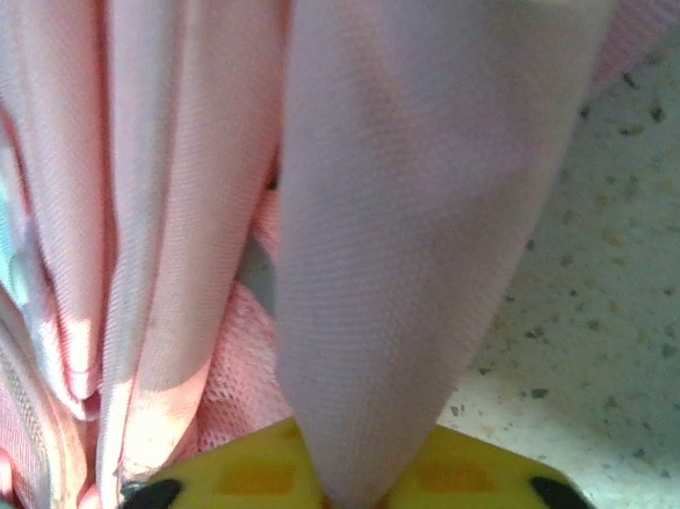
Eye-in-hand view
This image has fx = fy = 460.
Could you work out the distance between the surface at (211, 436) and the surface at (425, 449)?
Approximately 3.2in

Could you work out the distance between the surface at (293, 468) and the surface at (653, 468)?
Approximately 2.6in

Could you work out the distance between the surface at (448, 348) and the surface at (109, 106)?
Approximately 3.8in

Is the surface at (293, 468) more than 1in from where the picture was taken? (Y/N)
Y

